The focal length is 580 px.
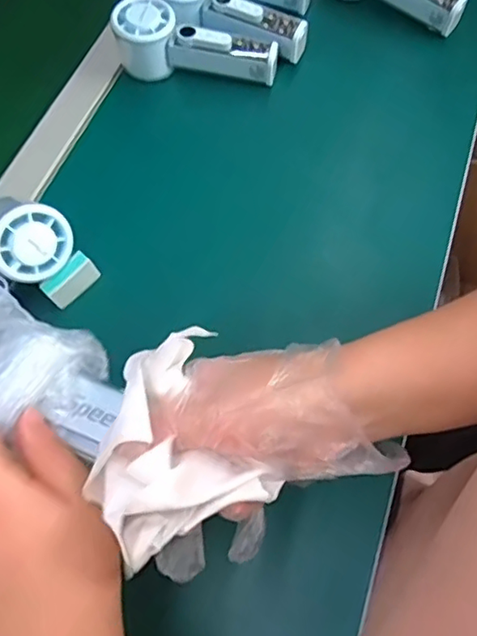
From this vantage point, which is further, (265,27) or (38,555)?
(265,27)

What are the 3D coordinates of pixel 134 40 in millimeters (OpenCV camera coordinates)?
(-93, -247, 494)

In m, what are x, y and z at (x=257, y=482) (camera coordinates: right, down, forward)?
(0.010, 0.080, 0.300)

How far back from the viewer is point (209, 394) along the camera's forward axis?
0.990 ft

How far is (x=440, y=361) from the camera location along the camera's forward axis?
319 mm

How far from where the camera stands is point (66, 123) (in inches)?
22.44

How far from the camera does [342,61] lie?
1.766 feet

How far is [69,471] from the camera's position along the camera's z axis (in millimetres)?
319

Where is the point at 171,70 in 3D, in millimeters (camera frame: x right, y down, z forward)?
(-65, -239, 538)

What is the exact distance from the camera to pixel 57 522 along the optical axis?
0.952 feet

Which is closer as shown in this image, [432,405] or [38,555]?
[38,555]

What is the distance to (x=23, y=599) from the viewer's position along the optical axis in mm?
281

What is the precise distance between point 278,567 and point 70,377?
0.18 metres

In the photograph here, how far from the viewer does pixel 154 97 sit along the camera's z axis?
1.838 feet

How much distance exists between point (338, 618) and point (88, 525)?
18.0 centimetres

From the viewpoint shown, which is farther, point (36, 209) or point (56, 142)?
point (56, 142)

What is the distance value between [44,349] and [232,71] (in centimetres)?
31.9

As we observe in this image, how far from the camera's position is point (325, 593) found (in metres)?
0.39

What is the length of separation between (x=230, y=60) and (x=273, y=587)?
421mm

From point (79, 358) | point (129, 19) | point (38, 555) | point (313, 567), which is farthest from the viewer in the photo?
point (129, 19)

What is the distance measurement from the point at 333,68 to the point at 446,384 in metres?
0.36

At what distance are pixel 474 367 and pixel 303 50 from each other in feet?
1.19

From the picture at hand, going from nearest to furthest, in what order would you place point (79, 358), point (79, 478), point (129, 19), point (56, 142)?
point (79, 478), point (79, 358), point (129, 19), point (56, 142)
